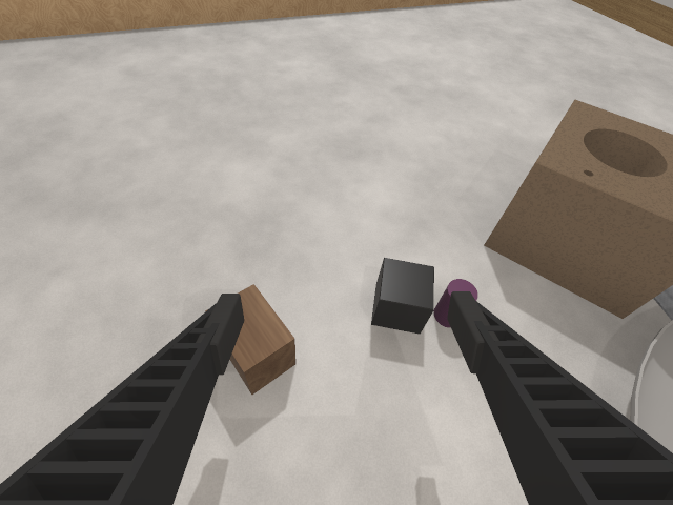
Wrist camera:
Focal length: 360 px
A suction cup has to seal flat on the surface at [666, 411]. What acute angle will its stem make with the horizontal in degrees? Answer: 76°.
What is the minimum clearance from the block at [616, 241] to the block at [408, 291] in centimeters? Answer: 7 centimeters.
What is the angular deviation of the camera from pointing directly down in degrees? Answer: 39°.
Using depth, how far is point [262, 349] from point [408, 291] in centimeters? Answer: 8 centimeters.
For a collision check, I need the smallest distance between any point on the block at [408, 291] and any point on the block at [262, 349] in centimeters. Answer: 5 centimeters.
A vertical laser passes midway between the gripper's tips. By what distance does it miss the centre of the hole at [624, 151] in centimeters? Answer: 20 centimeters.
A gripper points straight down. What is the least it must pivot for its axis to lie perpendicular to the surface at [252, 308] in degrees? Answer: 0°.
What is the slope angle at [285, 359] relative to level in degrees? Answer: 90°.
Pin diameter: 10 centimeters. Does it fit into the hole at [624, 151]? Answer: No.
